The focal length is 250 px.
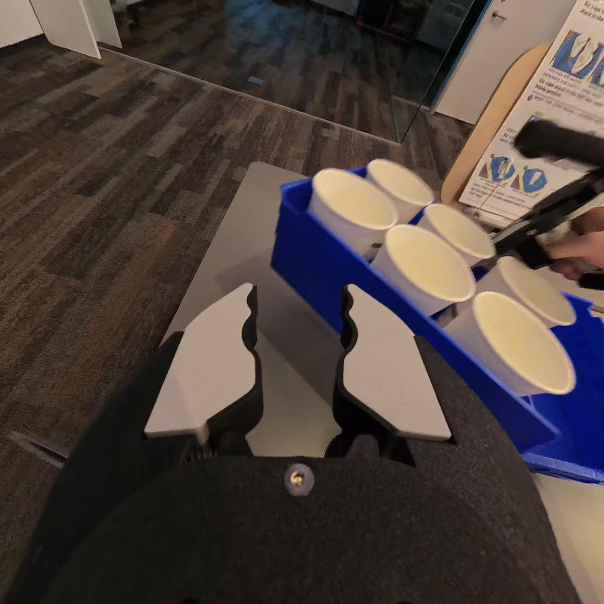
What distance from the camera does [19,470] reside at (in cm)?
76.2

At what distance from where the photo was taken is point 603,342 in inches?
17.11

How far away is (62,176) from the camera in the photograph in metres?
1.395

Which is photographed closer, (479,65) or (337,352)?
(337,352)

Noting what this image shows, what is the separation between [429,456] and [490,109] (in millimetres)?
537

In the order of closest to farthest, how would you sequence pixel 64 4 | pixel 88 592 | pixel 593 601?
pixel 88 592, pixel 593 601, pixel 64 4

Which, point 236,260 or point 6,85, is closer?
point 236,260

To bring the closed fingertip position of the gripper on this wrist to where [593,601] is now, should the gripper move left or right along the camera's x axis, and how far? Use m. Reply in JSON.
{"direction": "right", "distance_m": 0.363}

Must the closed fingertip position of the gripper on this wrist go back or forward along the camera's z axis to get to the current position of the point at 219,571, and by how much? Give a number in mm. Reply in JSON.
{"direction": "back", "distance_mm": 106}

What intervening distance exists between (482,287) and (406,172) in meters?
0.170

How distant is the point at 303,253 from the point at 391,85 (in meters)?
4.585

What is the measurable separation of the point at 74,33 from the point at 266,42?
2259 millimetres

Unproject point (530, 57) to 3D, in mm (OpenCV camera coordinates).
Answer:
(321, -344, 356)

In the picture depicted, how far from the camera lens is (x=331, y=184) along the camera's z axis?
9.56 inches

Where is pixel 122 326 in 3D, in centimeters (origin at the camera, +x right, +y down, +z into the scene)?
(-74.0, 10.2, 104.6)

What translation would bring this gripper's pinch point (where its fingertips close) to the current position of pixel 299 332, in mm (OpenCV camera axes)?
(-3, 58, 270)

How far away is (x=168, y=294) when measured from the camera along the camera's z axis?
1.166 metres

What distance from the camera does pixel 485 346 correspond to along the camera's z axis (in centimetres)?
19.1

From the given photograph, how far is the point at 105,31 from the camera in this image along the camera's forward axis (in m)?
2.266

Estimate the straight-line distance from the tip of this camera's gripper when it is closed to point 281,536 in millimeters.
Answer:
112

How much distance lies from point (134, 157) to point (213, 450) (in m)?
2.079

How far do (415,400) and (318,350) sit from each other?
0.340m

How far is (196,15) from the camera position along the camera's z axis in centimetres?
328.8

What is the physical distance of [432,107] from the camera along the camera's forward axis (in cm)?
324.7

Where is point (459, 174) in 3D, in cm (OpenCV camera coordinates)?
(27.6, -22.4, 44.5)

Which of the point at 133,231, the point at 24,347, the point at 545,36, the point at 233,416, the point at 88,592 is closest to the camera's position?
the point at 88,592

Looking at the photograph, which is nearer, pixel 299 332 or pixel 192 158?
pixel 299 332
